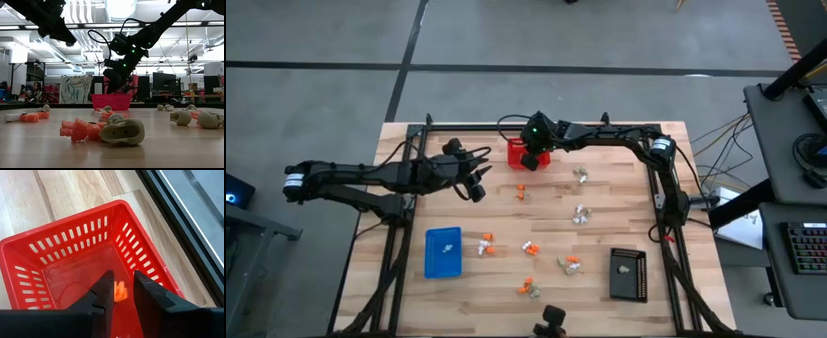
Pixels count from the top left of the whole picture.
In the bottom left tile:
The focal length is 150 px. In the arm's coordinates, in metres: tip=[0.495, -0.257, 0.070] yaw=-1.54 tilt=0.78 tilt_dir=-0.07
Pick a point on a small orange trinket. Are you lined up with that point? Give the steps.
Small orange trinket: pixel (120, 291)
Spot straight below the gripper: (117, 292)
Gap right in the image ≈ 0.004 m
Gap up in the image ≈ 0.002 m
Image right, in the arm's axes = (cos(yaw), sin(yaw)) = (cos(-1.54), sin(-1.54)) = (0.031, -1.000)
Image up, in the arm's axes = (-sin(yaw), cos(yaw)) = (1.000, 0.031)
Move = gap right · image right + gap up · image up = 0.004 · (0.031, -1.000) + 0.002 · (1.000, 0.031) = (0.002, -0.004) m
New position = tip + move = (0.495, -0.257) + (0.002, -0.004) = (0.497, -0.261) m
Length of the move = √(0.002² + (-0.004)²) = 0.004 m
Lined up (within 0.02 m)? 0.004 < 0.02, so yes
